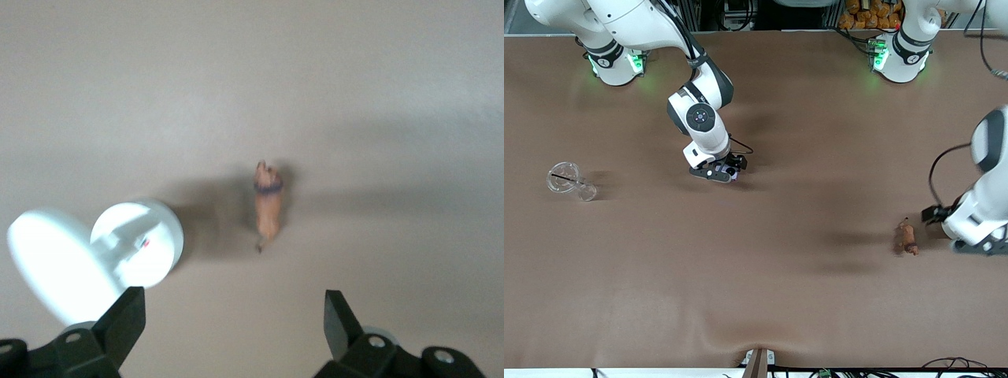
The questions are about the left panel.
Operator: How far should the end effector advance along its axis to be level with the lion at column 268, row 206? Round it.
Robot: Roughly 19 centimetres ahead of the tips.
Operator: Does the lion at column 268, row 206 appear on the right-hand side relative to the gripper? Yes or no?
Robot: yes
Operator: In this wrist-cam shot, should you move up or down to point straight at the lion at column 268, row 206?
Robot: Camera frame says up.
